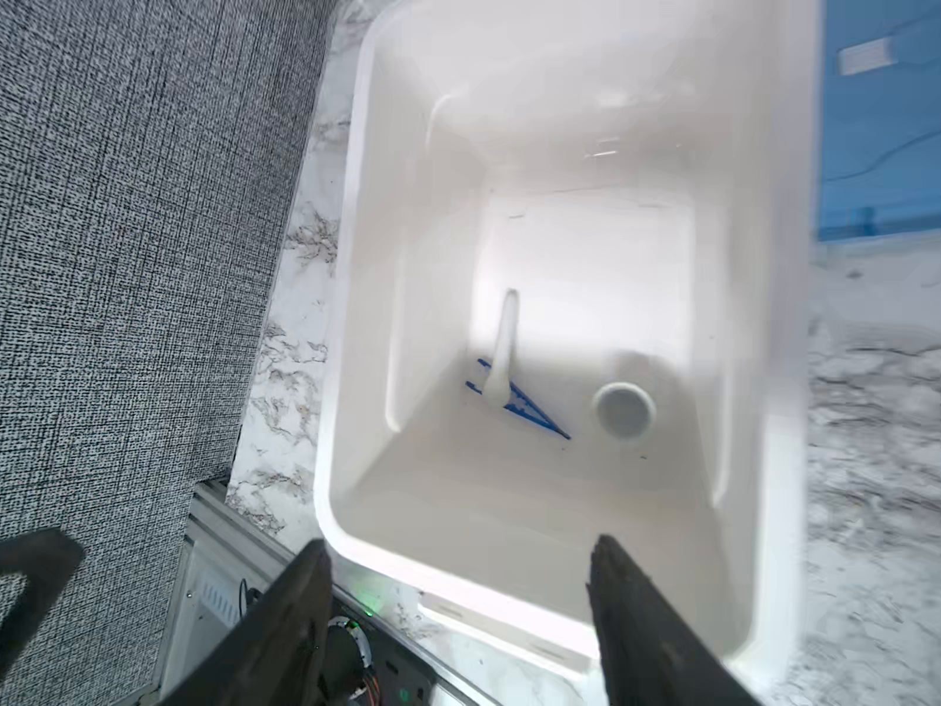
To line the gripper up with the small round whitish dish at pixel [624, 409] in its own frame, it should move 14.6 cm to the right and 10.9 cm down.
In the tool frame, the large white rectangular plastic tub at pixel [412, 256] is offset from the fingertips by 2.7 cm to the left, 0.6 cm up and 23.0 cm forward.
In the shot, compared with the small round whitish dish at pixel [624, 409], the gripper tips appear lower.
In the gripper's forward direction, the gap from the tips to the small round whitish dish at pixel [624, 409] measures 20.6 cm.
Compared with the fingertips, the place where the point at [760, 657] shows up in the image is lower.
